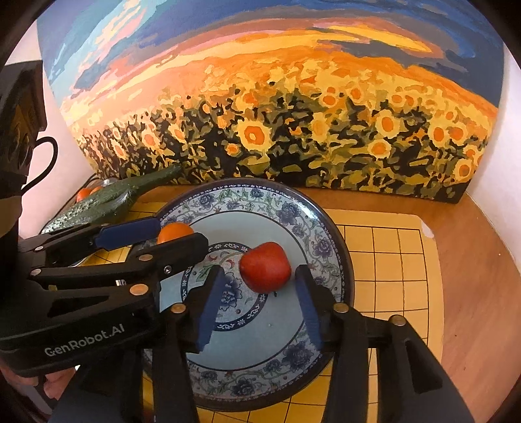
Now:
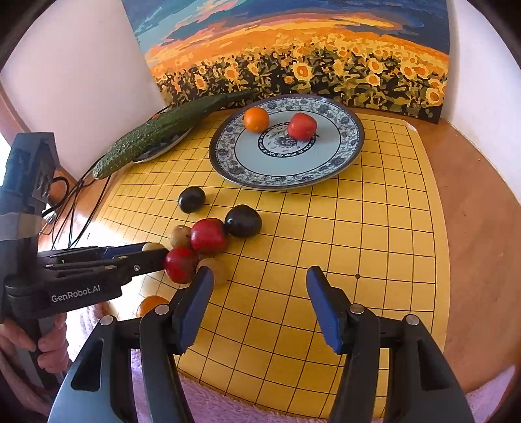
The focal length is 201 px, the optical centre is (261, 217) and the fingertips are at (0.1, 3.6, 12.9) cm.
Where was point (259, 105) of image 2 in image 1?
[186, 201]
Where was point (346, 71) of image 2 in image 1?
[334, 135]
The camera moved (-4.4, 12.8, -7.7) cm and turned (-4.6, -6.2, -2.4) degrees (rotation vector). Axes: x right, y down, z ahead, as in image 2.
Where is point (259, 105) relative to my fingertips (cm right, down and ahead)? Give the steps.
Match in image 1: (186, 201)
Lens distortion: too large to triangulate
Depth ~ 25.3 cm
Right of the camera ~ -0.3 cm
Down from the camera ~ -16.0 cm
Offset = (right, down, depth) - fingertips = (-0.3, -16.0, 25.3) - (0.1, 3.6, 12.9) = (-0.4, -19.6, 12.4) cm
Would the fingertips close on that exact spot? no
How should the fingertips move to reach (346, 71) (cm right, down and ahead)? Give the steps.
Match in image 1: (334, 135)
Lens distortion: too large to triangulate
Depth ~ 19.9 cm
Right of the camera ~ 11.5 cm
Down from the camera ~ -19.8 cm
Offset = (right, down, depth) - fingertips = (11.5, -19.8, 19.9) - (0.1, 3.6, 12.9) = (11.4, -23.4, 7.0) cm
Would the fingertips close on that exact spot? no
